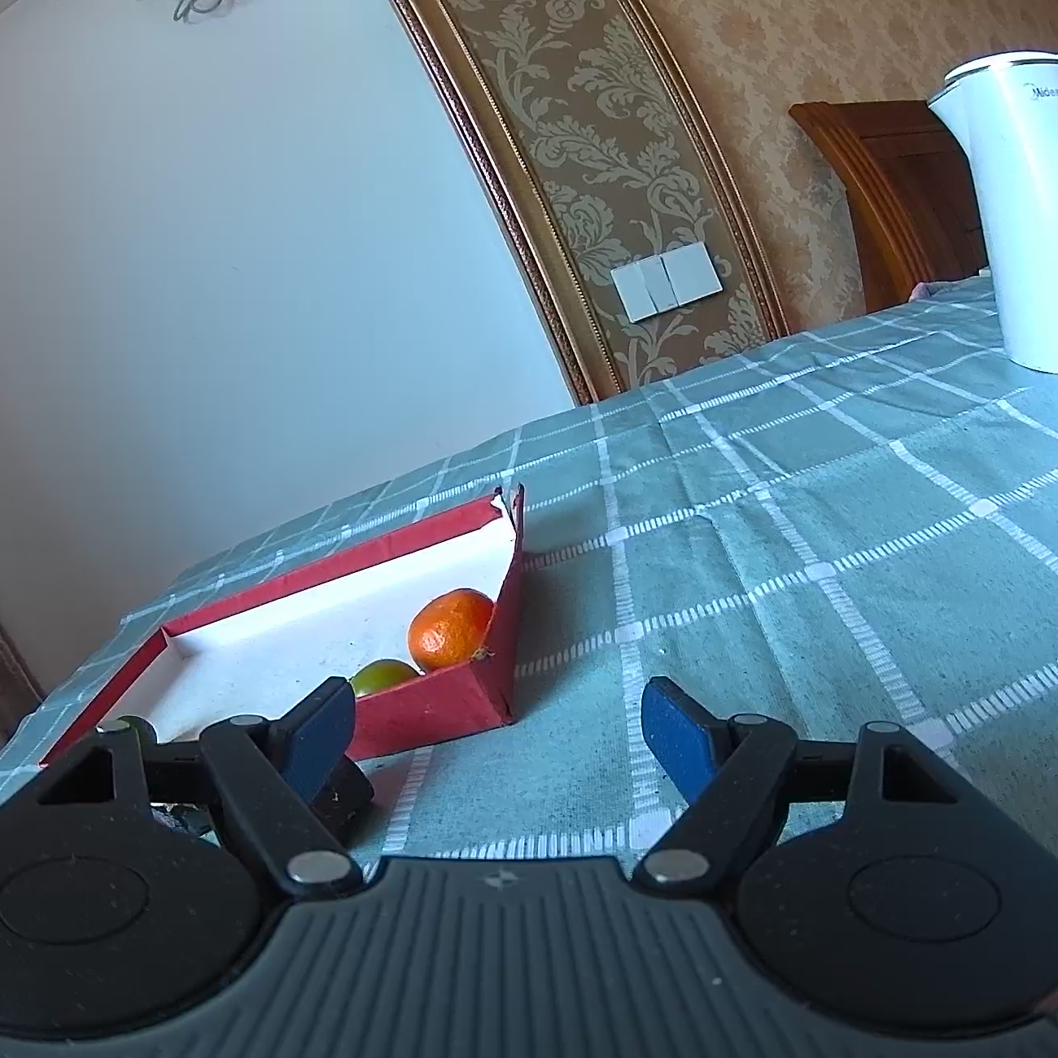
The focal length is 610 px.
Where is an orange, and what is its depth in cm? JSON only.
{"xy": [448, 630], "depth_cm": 26.0}
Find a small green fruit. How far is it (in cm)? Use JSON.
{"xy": [381, 674], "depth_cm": 24.9}
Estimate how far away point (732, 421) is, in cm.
45.0
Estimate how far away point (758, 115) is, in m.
0.849
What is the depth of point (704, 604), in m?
0.254
